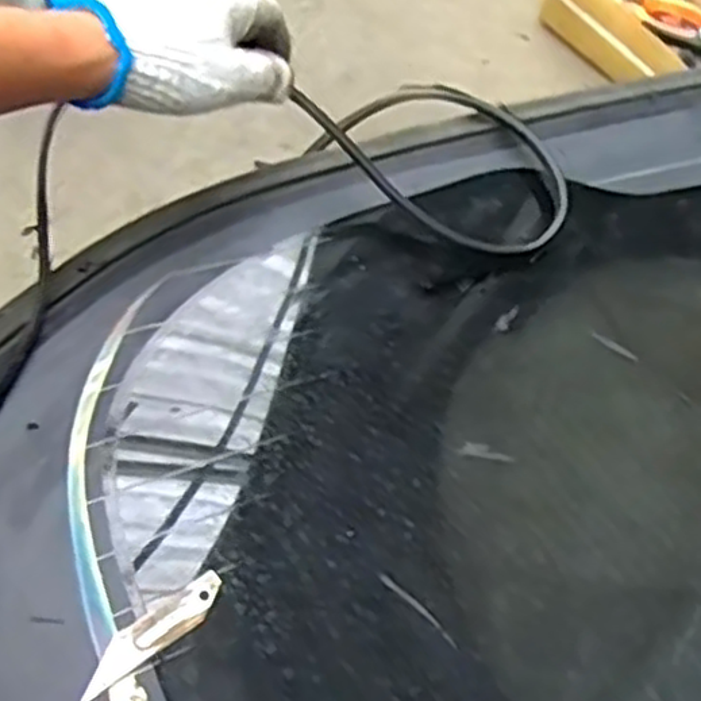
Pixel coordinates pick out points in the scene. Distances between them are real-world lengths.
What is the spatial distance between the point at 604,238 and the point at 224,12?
287 mm

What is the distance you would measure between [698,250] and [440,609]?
319 millimetres

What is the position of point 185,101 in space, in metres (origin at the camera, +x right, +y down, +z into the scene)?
(-0.087, -0.130, 0.469)

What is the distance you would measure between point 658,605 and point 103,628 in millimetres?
294

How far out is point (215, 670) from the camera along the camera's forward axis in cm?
40.8

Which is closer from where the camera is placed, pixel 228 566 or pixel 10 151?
pixel 228 566

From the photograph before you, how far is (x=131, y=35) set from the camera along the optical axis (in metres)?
0.435

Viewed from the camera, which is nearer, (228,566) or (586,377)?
(228,566)

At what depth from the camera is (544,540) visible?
1.610 feet

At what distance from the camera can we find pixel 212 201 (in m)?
0.542

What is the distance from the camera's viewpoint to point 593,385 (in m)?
0.547

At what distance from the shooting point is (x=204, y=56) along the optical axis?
0.461 metres

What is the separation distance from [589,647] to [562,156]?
327mm

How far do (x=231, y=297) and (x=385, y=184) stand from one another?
13.7cm

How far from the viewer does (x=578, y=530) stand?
1.634 feet

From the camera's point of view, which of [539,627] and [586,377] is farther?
[586,377]

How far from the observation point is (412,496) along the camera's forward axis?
0.489 meters

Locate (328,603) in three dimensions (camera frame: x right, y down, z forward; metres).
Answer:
(-0.011, 0.128, 0.441)

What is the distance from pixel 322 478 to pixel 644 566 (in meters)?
0.186

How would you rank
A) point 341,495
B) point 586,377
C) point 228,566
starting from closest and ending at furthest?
point 228,566 < point 341,495 < point 586,377

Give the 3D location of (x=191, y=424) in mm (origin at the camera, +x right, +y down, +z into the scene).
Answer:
(-86, 40, 471)

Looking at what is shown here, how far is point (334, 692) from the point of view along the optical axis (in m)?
0.420

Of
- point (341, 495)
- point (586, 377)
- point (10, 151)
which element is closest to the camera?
point (341, 495)
